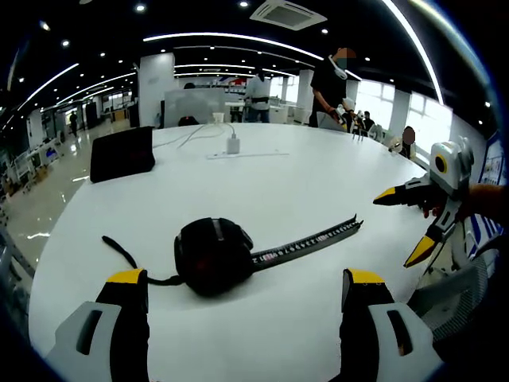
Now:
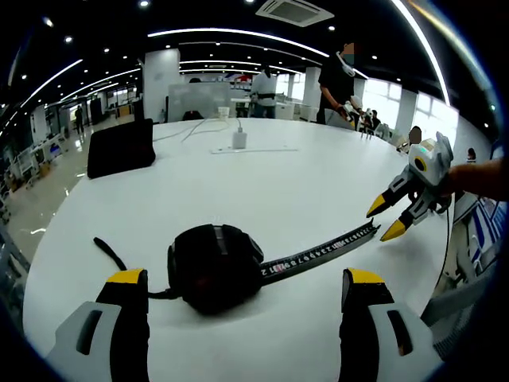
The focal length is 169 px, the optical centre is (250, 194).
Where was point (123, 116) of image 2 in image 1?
[119, 120]
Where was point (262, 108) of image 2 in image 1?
[256, 112]
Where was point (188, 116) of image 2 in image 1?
[184, 121]
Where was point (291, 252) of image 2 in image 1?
[278, 244]
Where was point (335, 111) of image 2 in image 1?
[327, 114]
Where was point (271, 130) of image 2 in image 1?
[264, 135]
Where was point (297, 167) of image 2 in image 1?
[287, 170]
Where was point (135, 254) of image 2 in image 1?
[142, 247]
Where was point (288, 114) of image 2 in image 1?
[282, 117]
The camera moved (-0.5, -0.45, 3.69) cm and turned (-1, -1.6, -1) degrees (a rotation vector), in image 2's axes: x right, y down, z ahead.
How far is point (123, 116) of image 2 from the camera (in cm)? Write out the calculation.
In image 1: (119, 120)
Lens distortion: too large to triangulate
Depth ≈ 383.7 cm
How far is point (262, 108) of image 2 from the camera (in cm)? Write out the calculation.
In image 1: (256, 112)
Lens distortion: too large to triangulate
Depth ≈ 272.7 cm
